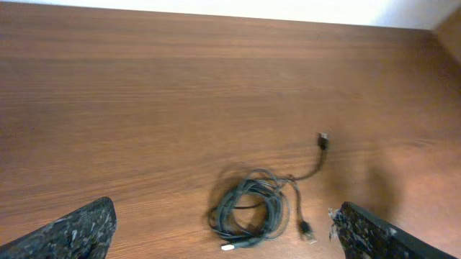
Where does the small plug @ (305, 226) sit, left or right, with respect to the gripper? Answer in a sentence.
Relative to my fingers, the small plug @ (305, 226) is on my right.

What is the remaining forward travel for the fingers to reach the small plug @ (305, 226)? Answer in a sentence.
The remaining forward travel before the fingers are even with the small plug @ (305, 226) is 0.197 metres.

